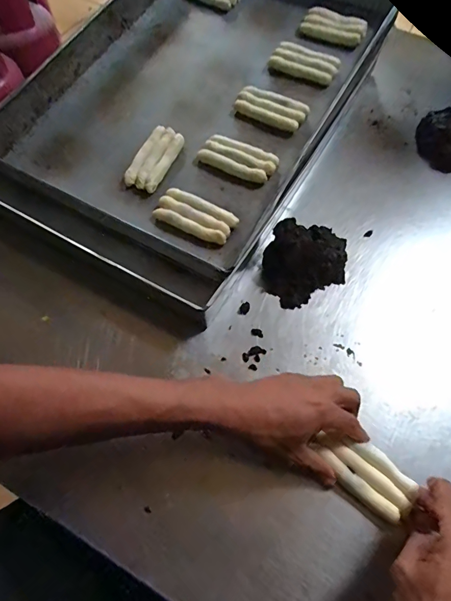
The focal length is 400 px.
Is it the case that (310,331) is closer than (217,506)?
No

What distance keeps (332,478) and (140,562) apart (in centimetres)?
20.4

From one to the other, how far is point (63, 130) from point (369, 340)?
554 millimetres

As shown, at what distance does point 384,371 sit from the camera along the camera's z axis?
1.550 ft

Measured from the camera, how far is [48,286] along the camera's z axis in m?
0.49

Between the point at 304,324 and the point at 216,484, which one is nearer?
the point at 216,484

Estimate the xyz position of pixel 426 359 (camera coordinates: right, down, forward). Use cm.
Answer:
(23.8, 7.0, 48.0)

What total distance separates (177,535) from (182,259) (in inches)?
11.82

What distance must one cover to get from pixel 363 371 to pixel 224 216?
0.26 metres

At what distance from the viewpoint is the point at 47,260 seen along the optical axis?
485 millimetres

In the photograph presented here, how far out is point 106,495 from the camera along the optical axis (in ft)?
1.34

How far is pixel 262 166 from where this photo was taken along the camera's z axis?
56.5 cm

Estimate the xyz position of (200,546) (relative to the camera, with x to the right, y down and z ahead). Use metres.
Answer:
(-0.024, 0.242, 0.398)

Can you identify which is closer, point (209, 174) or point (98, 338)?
point (98, 338)

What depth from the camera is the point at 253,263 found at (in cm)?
53.3

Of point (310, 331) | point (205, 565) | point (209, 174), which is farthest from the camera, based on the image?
point (209, 174)

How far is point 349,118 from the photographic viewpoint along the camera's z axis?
683 millimetres

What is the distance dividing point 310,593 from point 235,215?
421 mm

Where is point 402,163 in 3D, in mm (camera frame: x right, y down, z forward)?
(285, -220, 651)

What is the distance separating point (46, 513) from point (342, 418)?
11.82 inches

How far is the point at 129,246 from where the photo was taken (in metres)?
0.49

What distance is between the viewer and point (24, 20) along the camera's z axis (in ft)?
4.66

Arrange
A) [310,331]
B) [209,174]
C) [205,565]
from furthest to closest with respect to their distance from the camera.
[209,174] > [310,331] > [205,565]
